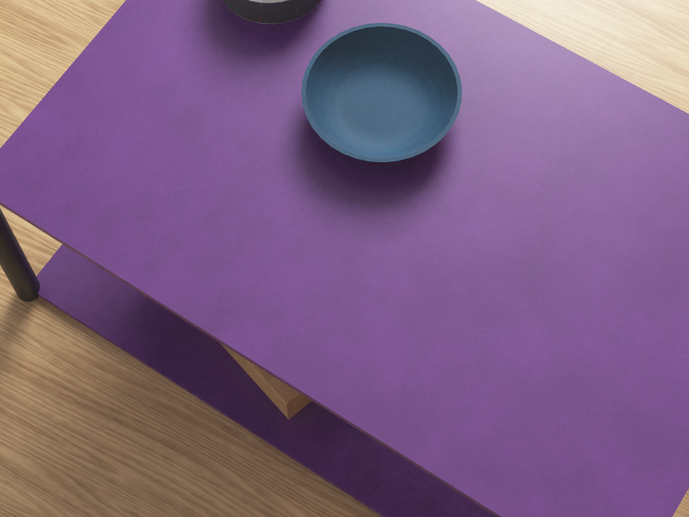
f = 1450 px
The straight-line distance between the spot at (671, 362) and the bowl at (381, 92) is 0.271 m.
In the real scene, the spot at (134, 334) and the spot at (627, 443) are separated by 0.416 m, point to point.
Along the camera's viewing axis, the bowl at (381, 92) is 1.010 m out.
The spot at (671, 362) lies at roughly 0.930 m from the camera.
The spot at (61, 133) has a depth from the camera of 1.005 m.
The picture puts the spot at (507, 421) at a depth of 0.916 m.
